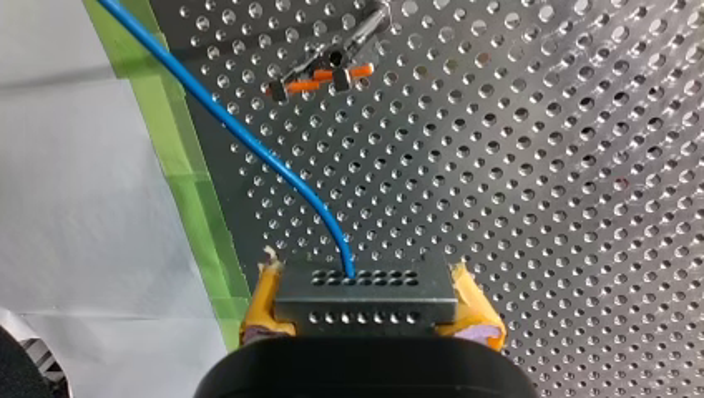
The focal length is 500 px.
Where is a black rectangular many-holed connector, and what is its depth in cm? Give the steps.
Location: (397, 300)
Endpoints: (276, 298), (455, 298)
Size in pixels = 455 - 276 = 179 px
True size ≈ 4.1 cm
Depth = focal length * true size / size in pixels = 500 * 4.1 / 179 = 11.5 cm
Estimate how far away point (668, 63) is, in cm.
30.2
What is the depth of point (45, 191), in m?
0.457
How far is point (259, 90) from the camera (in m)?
0.360
